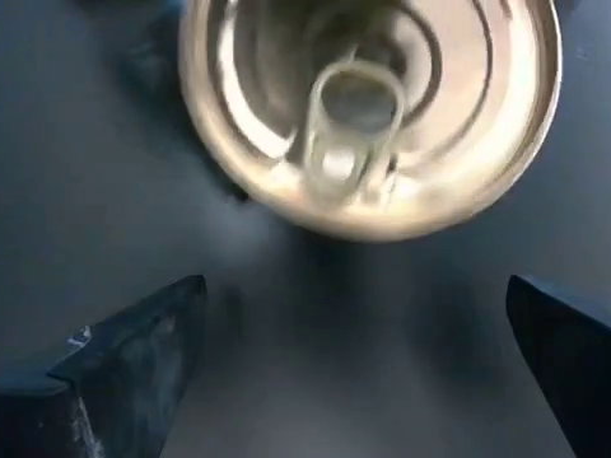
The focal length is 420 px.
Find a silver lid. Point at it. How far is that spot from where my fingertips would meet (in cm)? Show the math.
Where the fingertips would meet: at (367, 300), depth ~ 10.9 cm
Silver lid: at (376, 146), depth ~ 10.0 cm
Ahead = object depth - fingertip depth = 10.0 - 10.9 = -0.9 cm
Right of the fingertips ~ 0.1 cm
Down from the fingertips ~ -3.8 cm
Total distance = sqrt(ahead**2 + right**2 + down**2) = sqrt((-0.9)**2 + 0.1**2 + (-3.8)**2) = 3.9 cm
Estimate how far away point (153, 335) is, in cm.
7.8
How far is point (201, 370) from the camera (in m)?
0.128
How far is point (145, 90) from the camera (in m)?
0.136
